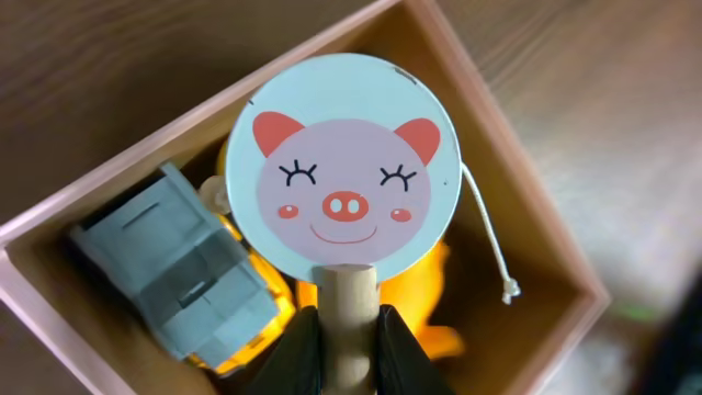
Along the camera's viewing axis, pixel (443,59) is 17.0 centimetres out.
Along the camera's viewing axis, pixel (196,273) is 14.7 centimetres out.
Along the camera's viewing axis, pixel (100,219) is 14.8 centimetres out.
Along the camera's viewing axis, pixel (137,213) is 14.8 centimetres out.
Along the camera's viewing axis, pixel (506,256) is 23.5 centimetres out.
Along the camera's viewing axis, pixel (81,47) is 19.7 centimetres out.
